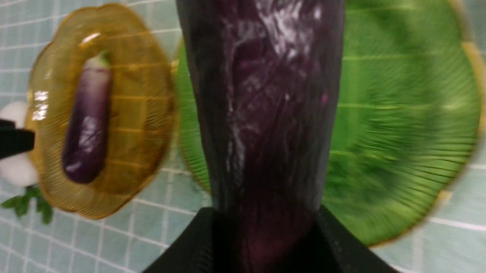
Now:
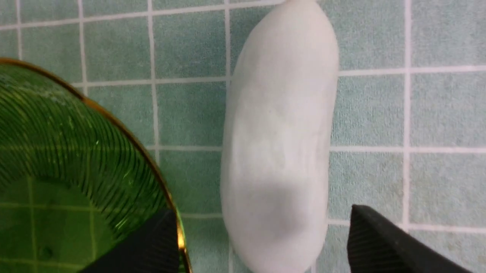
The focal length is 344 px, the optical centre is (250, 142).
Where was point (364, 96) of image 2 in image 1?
out of view
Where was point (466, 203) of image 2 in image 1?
out of view
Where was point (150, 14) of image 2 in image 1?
out of view
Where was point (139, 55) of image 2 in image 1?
out of view
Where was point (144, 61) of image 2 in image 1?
out of view
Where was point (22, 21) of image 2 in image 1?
out of view
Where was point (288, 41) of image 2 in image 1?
out of view
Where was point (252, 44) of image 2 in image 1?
out of view
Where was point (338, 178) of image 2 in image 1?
out of view
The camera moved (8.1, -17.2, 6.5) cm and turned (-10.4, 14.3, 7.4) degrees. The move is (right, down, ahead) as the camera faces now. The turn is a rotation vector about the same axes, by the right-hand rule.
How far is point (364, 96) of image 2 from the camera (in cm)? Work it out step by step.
Match in image 1: out of view, so can't triangulate
Depth ≈ 17.5 cm
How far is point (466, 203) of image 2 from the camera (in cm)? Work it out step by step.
Match in image 1: out of view, so can't triangulate
Depth ≈ 16.8 cm
